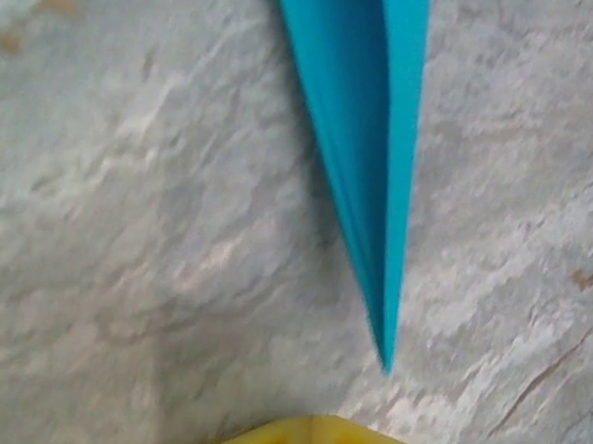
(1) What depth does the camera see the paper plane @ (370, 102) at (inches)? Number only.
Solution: 3.1
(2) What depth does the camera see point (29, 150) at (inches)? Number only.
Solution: 2.5
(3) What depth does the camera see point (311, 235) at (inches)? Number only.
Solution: 3.4
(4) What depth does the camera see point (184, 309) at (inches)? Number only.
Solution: 3.0
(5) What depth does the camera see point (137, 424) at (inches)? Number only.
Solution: 3.0
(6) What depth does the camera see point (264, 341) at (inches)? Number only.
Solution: 3.4
